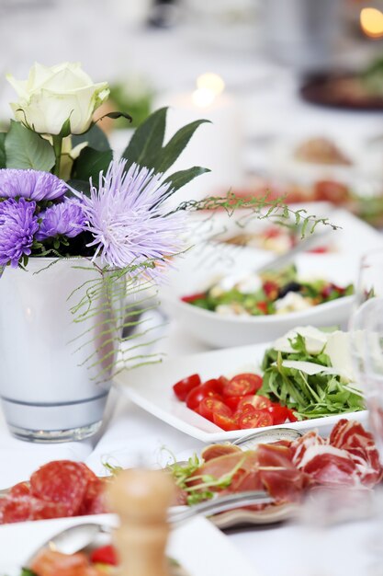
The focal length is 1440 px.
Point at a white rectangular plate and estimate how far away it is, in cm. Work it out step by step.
Location: (207, 366)
Opposite edges: (115, 381), (365, 410)
Size in the image = √((365 − 115)² + (410 − 381)²) = 252 px
Physical size ≈ 25.1 cm
Distance from the camera = focal length × physical size ÷ size in the image = 1440 × 25.1 ÷ 252 = 143.4 cm
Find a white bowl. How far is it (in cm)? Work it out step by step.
Location: (250, 326)
Opposite edges: (162, 302), (351, 296)
Size in the image = √((351 − 162)² + (302 − 296)²) = 189 px
Physical size ≈ 20.8 cm
Distance from the camera = focal length × physical size ÷ size in the image = 1440 × 20.8 ÷ 189 = 158.5 cm
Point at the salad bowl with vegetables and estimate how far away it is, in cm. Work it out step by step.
Location: (256, 297)
Opposite edges: (163, 303), (352, 292)
Size in the image = √((352 − 163)² + (303 − 292)²) = 189 px
Physical size ≈ 21.3 cm
Distance from the camera = focal length × physical size ÷ size in the image = 1440 × 21.3 ÷ 189 = 162.3 cm
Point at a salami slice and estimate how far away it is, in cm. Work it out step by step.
Location: (61, 484)
Opposite edges: (30, 477), (85, 489)
Size in the image = √((85 − 30)² + (489 − 477)²) = 56 px
Physical size ≈ 4.6 cm
Distance from the camera = focal length × physical size ÷ size in the image = 1440 × 4.6 ÷ 56 = 118.3 cm
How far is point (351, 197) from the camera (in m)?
2.14
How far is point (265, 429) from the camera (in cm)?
128.4
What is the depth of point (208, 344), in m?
1.61
